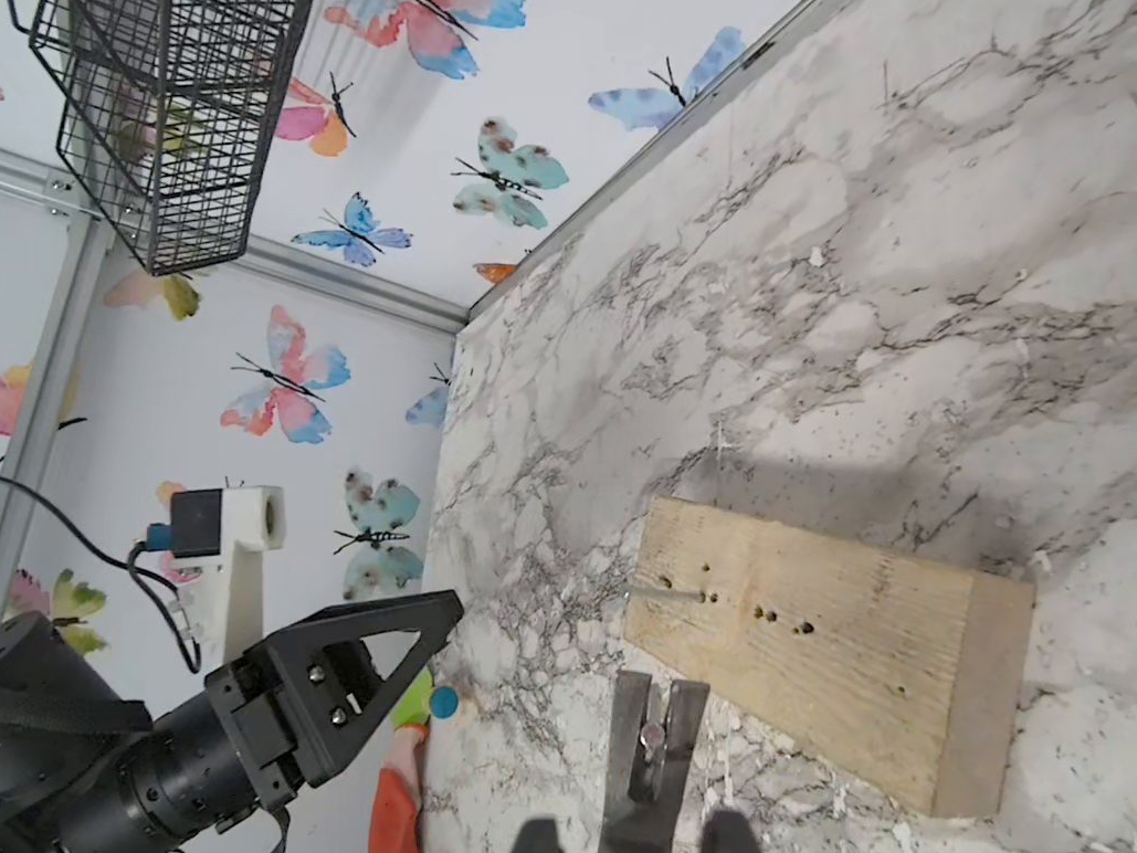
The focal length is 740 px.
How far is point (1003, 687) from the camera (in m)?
0.261
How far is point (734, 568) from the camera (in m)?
0.351
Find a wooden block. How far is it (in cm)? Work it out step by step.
Position in the image: (883, 669)
Opposite edges: (801, 744), (851, 543)
Size in pixels = √((851 - 801)² + (744 - 543)²) = 207 px
True size ≈ 7.8 cm
Distance = focal length · true size / size in pixels = 740 · 7.8 / 207 = 27.9 cm
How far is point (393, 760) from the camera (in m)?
0.730
